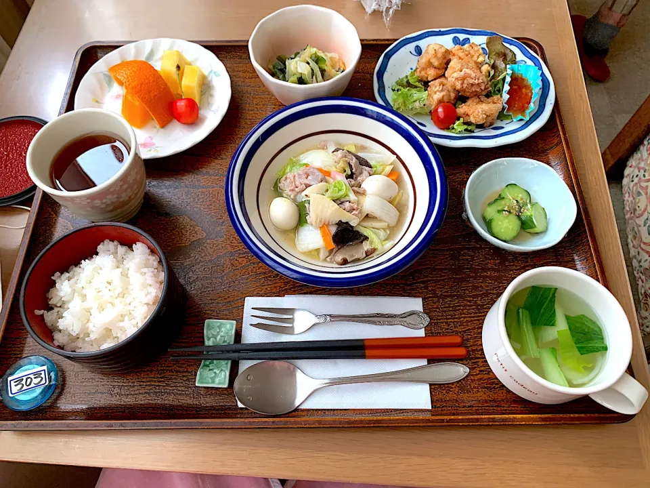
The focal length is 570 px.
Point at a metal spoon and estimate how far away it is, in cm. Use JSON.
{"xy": [297, 385], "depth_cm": 42.7}
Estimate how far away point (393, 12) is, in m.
0.644
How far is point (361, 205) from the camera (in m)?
0.486
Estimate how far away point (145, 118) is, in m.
0.551
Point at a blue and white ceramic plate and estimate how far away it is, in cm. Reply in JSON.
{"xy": [308, 135], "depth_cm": 51.7}
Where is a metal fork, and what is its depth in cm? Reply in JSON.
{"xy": [311, 319], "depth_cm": 45.3}
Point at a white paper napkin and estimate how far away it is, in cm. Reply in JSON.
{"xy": [346, 365], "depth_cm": 43.8}
